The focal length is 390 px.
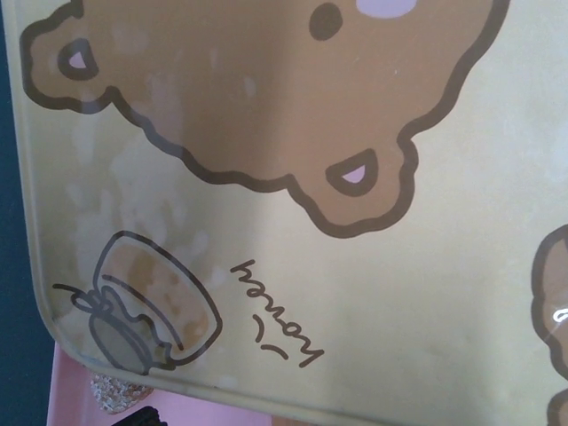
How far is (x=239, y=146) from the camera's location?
72 mm

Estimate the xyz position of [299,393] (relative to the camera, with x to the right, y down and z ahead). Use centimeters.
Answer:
(0.3, 3.6, 7.6)

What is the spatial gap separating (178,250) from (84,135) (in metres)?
0.031

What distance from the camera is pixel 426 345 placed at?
6.9 cm

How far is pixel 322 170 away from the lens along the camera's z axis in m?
0.069

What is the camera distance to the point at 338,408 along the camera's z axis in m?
0.075

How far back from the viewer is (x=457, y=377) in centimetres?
6.8

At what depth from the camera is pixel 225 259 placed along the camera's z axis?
0.075 m

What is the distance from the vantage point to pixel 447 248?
6.6 centimetres

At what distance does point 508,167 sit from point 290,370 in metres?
0.054

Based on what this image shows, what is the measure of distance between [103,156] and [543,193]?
0.081 m

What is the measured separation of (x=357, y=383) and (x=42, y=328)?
0.137 m

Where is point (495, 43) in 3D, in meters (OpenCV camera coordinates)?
(0.034, -0.028, 0.063)

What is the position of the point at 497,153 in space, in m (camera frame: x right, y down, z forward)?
(0.035, -0.010, 0.063)

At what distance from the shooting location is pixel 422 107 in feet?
0.212

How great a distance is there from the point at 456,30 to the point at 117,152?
2.58 inches

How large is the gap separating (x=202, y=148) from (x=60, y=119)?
0.032 m

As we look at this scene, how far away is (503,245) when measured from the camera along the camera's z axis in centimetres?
6.6
